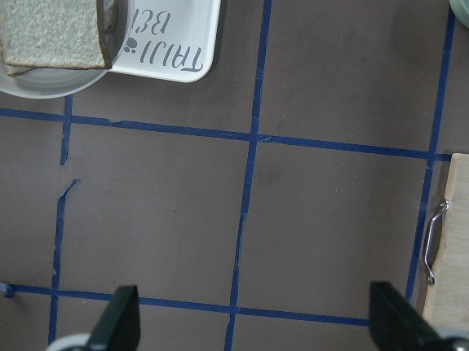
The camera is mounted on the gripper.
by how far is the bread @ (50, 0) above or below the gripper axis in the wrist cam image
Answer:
Up by 0.179m.
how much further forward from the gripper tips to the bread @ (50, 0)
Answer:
0.197m.
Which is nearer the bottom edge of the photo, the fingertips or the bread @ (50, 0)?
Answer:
The fingertips.
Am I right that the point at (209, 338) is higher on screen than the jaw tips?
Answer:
No.
